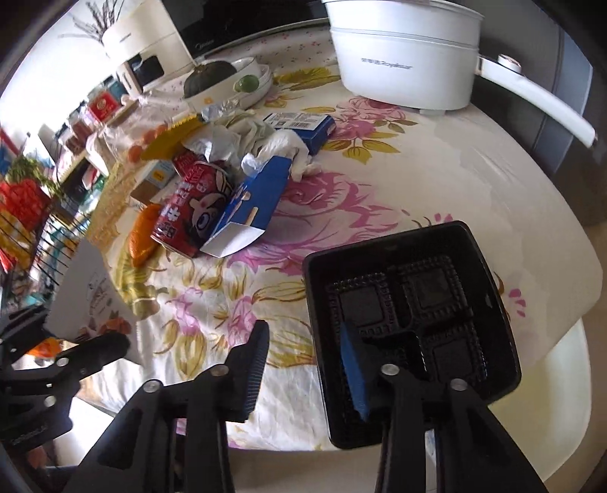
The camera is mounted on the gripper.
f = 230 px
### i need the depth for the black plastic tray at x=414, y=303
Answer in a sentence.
I'd estimate 14.5cm.

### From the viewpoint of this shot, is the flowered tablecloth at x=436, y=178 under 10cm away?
no

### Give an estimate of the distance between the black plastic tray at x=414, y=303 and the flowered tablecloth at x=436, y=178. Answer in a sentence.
I'd say 13.0cm.

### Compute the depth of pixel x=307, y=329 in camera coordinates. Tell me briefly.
Roughly 15.6cm from the viewpoint.

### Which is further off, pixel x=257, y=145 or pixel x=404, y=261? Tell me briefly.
Pixel x=257, y=145, by depth.

